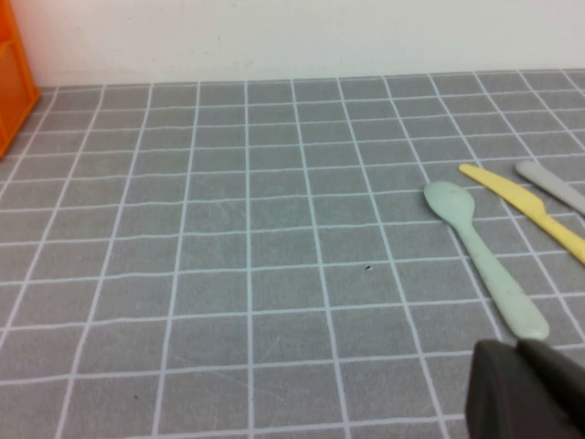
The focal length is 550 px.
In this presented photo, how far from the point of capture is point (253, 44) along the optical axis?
0.566 metres

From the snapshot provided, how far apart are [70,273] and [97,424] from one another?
0.119m

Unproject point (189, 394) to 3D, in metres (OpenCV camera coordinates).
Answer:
(-0.056, 0.090, 0.308)

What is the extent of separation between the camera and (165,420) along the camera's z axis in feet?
0.973

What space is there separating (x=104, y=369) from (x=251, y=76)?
0.369 meters

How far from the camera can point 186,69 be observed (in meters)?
0.577

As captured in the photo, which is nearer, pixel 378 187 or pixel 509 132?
pixel 378 187

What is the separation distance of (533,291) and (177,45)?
15.80 inches

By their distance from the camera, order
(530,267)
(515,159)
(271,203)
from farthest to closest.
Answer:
(515,159) → (271,203) → (530,267)

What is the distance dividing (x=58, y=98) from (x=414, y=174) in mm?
357

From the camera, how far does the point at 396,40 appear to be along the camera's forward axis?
1.902ft

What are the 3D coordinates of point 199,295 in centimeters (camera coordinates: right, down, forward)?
(-6.0, 4.2, 36.2)

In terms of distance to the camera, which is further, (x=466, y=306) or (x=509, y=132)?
(x=509, y=132)

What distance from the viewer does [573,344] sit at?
34.1 cm

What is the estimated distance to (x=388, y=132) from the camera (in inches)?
20.51

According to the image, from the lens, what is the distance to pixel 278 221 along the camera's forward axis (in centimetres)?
42.0

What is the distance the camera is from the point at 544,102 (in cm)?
56.9

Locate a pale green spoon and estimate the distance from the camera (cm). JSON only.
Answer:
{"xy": [484, 257], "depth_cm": 39.2}

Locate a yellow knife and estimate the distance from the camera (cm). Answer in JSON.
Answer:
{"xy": [526, 210], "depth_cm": 43.2}
